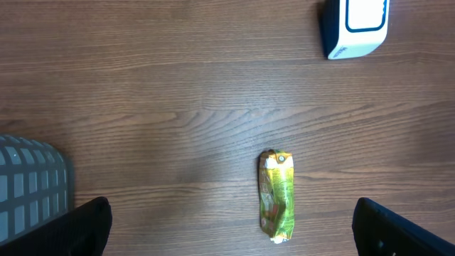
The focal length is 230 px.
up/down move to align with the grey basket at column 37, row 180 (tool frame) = 10.9 cm down
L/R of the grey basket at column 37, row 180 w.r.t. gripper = left
